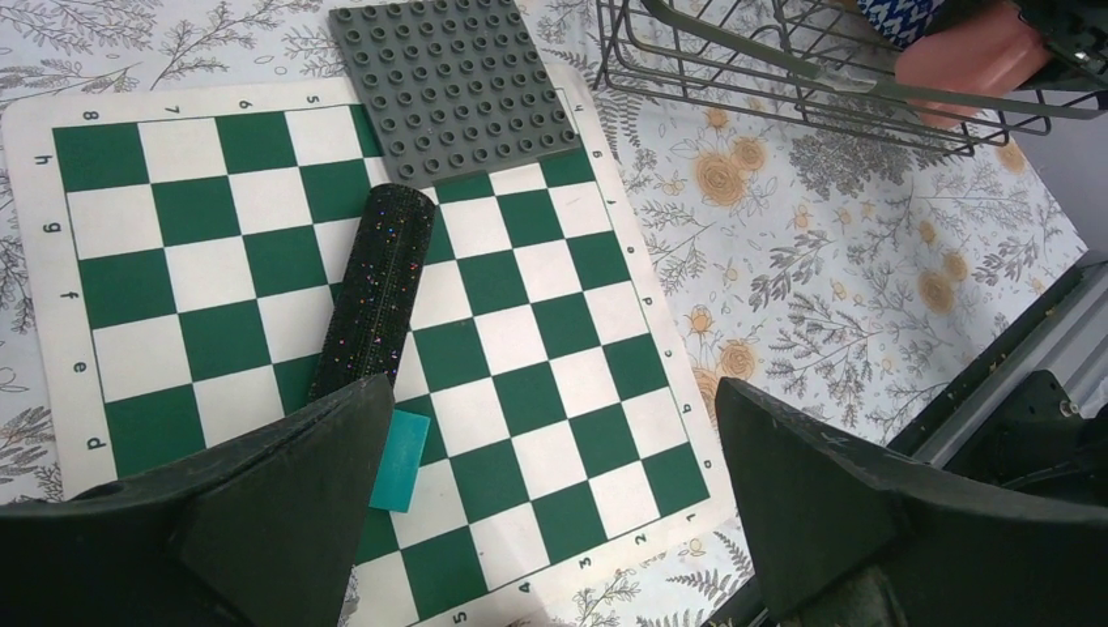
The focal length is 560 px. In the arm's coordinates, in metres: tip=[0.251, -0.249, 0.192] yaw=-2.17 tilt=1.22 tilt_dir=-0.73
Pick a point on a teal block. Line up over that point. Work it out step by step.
Teal block: at (400, 460)
Going straight down, the gripper lands at: (446, 449)
Offset right in the picture: about -0.025 m
Offset up in the picture: about -0.007 m
Picture right, in the arm's axes = (cos(yaw), sin(yaw)) = (cos(-2.17), sin(-2.17)) = (-0.564, -0.826)
Picture up, in the arm's axes = (-sin(yaw), cos(yaw)) = (0.826, -0.564)
Move = offset right * picture right + offset up * picture up = -0.025 * (-0.564, -0.826) + (-0.007) * (0.826, -0.564) = (0.008, 0.025) m
Target = tip + move = (0.251, -0.249) + (0.008, 0.025) = (0.259, -0.224) m
Distance to move = sqrt(0.008^2 + 0.025^2) = 0.026 m
Lined up to begin with (within 0.02 m)? 0.026 >= 0.02, so no
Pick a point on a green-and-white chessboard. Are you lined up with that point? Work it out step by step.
Green-and-white chessboard: at (235, 248)
Going straight down, the gripper lands at: (446, 449)
Offset right in the picture: about -0.120 m
Offset up in the picture: about 0.102 m
Picture right, in the arm's axes = (cos(yaw), sin(yaw)) = (cos(-2.17), sin(-2.17)) = (-0.564, -0.826)
Picture up, in the arm's axes = (-sin(yaw), cos(yaw)) = (0.826, -0.564)
Move = offset right * picture right + offset up * picture up = -0.120 * (-0.564, -0.826) + 0.102 * (0.826, -0.564) = (0.152, 0.042) m
Target = tip + move = (0.251, -0.249) + (0.152, 0.042) = (0.403, -0.207) m
Distance to move = sqrt(0.152^2 + 0.042^2) = 0.158 m
Lined up (within 0.02 m)? 0.158 >= 0.02, so no
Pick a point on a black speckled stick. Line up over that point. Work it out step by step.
Black speckled stick: at (373, 288)
Going straight down, the gripper lands at: (446, 449)
Offset right in the picture: about -0.048 m
Offset up in the picture: about 0.075 m
Picture right, in the arm's axes = (cos(yaw), sin(yaw)) = (cos(-2.17), sin(-2.17)) = (-0.564, -0.826)
Picture up, in the arm's axes = (-sin(yaw), cos(yaw)) = (0.826, -0.564)
Move = offset right * picture right + offset up * picture up = -0.048 * (-0.564, -0.826) + 0.075 * (0.826, -0.564) = (0.089, -0.003) m
Target = tip + move = (0.251, -0.249) + (0.089, -0.003) = (0.340, -0.252) m
Distance to move = sqrt(0.089^2 + (-0.003)^2) = 0.089 m
Lined up to begin with (within 0.02 m)? 0.089 >= 0.02, so no
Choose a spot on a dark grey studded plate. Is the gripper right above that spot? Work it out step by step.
Dark grey studded plate: at (451, 85)
Going straight down, the gripper lands at: (446, 449)
Offset right in the picture: about -0.014 m
Offset up in the picture: about 0.226 m
Picture right, in the arm's axes = (cos(yaw), sin(yaw)) = (cos(-2.17), sin(-2.17)) = (-0.564, -0.826)
Picture up, in the arm's axes = (-sin(yaw), cos(yaw)) = (0.826, -0.564)
Move = offset right * picture right + offset up * picture up = -0.014 * (-0.564, -0.826) + 0.226 * (0.826, -0.564) = (0.195, -0.116) m
Target = tip + move = (0.251, -0.249) + (0.195, -0.116) = (0.446, -0.365) m
Distance to move = sqrt(0.195^2 + (-0.116)^2) = 0.227 m
Lined up (within 0.02 m)? 0.227 >= 0.02, so no
